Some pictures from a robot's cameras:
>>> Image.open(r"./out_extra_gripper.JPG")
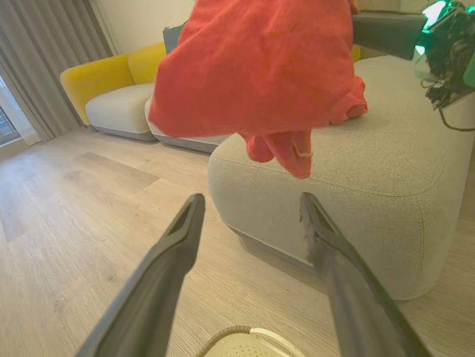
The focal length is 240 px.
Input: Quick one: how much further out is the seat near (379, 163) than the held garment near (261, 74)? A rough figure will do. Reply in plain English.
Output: Something like 257 mm.
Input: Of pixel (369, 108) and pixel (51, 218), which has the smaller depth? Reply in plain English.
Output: That would be pixel (369, 108).
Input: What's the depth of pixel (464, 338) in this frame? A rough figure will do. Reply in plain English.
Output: That's 429 mm.
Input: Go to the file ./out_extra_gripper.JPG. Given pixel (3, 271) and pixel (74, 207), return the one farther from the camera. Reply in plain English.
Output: I think pixel (74, 207).
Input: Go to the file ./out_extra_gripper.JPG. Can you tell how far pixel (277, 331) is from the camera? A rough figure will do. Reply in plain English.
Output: 554 mm from the camera.
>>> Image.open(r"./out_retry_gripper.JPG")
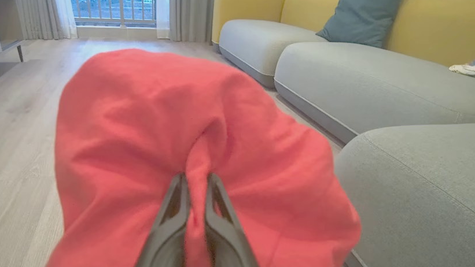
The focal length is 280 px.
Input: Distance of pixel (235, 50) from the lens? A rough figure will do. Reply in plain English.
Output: I'd estimate 2461 mm.
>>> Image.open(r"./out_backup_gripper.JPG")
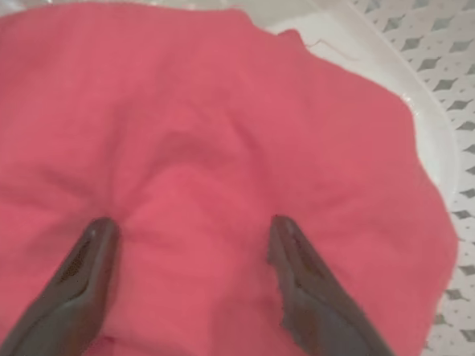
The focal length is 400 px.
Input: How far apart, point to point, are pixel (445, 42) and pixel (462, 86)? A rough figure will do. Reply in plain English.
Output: Somewhere around 20 mm.
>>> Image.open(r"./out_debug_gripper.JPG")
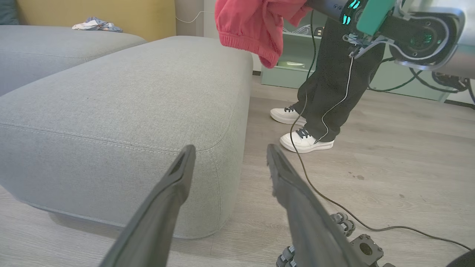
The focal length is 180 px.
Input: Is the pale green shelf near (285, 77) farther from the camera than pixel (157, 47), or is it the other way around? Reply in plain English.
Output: I'd go with the pale green shelf near (285, 77).
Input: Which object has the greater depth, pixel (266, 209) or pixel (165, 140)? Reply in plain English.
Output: Pixel (266, 209) is the farther one.
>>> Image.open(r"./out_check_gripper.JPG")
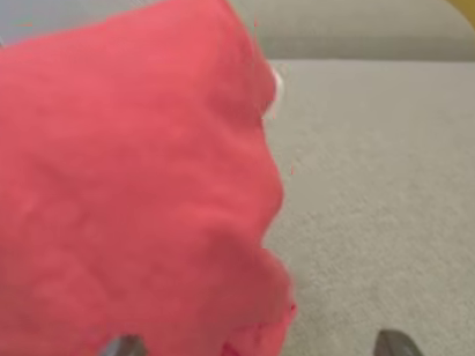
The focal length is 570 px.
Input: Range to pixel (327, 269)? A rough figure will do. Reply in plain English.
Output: Roughly 261 mm from the viewpoint.
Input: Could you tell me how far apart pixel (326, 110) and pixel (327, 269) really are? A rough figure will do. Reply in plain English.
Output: Estimated: 164 mm.
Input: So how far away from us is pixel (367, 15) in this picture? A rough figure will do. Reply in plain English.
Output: 720 mm or so.
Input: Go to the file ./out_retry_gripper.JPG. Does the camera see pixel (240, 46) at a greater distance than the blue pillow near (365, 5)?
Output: Yes.
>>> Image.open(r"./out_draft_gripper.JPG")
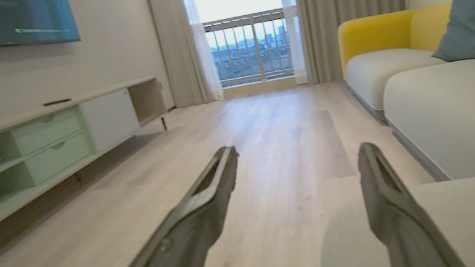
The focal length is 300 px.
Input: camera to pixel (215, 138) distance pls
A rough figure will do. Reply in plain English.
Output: 2332 mm, roughly.
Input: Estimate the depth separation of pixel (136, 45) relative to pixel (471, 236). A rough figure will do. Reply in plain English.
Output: Around 2933 mm, I think.
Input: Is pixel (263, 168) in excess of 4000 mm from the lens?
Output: No.
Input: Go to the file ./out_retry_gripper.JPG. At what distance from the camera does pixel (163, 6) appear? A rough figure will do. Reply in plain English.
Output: It's roughly 3487 mm from the lens.
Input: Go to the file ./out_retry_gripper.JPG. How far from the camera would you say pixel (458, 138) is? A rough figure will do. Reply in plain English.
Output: 589 mm or so.
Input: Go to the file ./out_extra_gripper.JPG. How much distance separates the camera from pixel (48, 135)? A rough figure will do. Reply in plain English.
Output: Somewhere near 3124 mm.
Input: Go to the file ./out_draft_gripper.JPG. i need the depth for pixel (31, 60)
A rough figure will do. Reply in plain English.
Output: 2057 mm from the camera.
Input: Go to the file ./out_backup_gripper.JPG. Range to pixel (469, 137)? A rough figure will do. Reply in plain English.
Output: Around 167 mm.
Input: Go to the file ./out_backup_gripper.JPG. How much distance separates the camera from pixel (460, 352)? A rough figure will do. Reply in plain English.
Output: Roughly 148 mm from the viewpoint.
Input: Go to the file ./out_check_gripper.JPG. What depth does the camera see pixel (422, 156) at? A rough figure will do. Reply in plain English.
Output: Looks like 374 mm.
